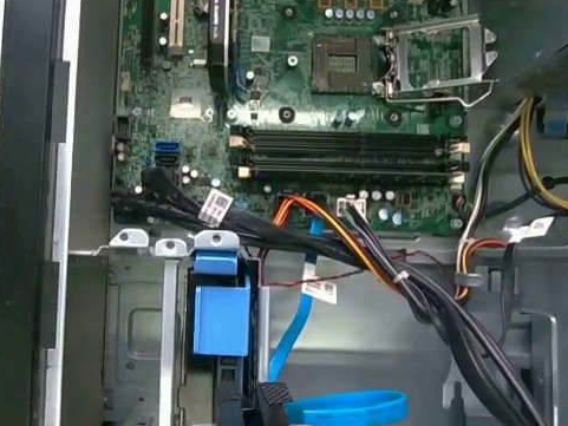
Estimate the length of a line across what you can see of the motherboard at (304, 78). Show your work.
True size ≈ 23.4 cm
Edges: (120, 68), (462, 87)
Size in the image = √((462 - 120)² + (87 - 68)²) = 343 px
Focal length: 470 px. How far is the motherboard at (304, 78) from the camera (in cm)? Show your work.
Depth = focal length · true size / size in the image = 470 · 23.4 / 343 = 32.1 cm
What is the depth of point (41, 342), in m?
0.17
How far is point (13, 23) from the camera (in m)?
0.17
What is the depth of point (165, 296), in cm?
18.6
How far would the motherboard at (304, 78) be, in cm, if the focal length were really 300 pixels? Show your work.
Depth = focal length · true size / size in the image = 300 · 23.4 / 343 = 20.5 cm
